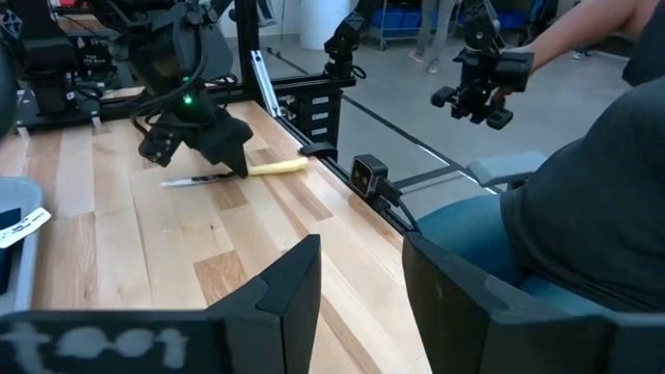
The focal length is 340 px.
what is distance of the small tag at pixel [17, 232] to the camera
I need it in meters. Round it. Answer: ~0.35 m
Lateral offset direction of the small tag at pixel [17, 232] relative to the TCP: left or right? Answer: left
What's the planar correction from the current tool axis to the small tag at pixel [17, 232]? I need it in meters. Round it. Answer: left by 0.34 m, down by 0.10 m
